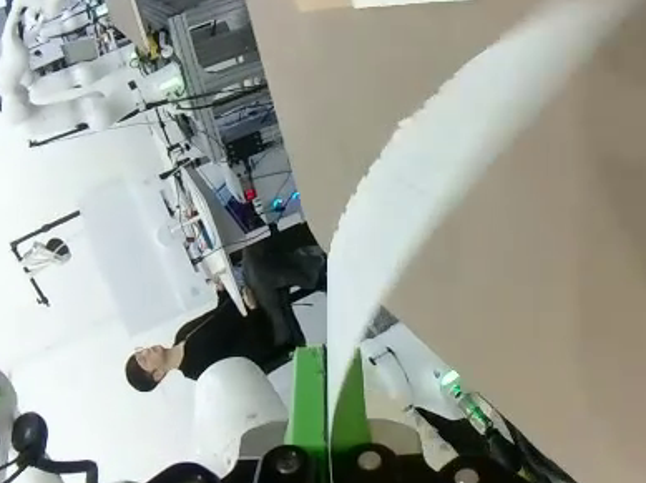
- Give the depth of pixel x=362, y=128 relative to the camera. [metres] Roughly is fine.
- about 0.56 m
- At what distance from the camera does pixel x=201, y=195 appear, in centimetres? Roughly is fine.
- about 235 cm
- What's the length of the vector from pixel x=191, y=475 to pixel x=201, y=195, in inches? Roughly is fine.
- about 91 in
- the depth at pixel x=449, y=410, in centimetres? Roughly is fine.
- about 83 cm
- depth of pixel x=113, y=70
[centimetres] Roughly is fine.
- about 216 cm
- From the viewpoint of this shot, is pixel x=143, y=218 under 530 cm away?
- yes
